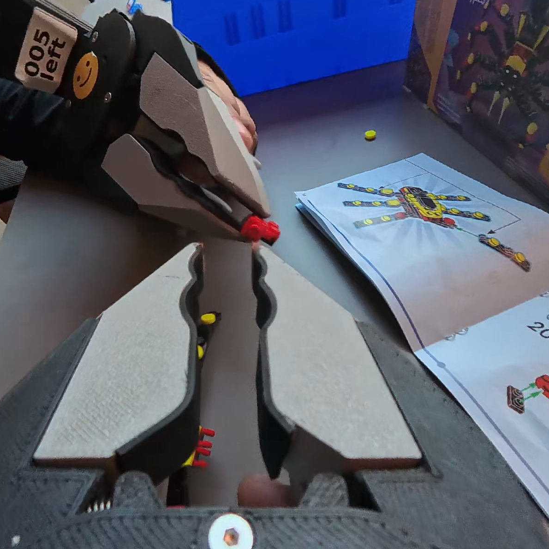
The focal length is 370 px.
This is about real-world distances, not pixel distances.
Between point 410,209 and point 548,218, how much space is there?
67 millimetres

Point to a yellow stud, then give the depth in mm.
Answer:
(369, 135), 309 mm

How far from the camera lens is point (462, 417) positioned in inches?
2.99

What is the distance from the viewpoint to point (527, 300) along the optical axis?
0.206 metres

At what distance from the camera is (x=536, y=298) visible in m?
0.206

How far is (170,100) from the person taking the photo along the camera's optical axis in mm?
168

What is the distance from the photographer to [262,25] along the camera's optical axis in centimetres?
32.9

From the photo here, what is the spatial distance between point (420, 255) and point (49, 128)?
0.310m

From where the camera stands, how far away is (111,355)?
7.9 centimetres

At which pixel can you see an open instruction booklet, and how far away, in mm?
(457, 271), 206 mm

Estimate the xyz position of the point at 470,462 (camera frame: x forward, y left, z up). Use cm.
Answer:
(6.7, -3.2, -3.2)

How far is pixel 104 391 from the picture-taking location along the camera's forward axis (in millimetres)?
71

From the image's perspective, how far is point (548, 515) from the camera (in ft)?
0.488

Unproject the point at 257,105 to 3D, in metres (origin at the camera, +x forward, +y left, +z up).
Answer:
(0.369, 0.021, 0.166)
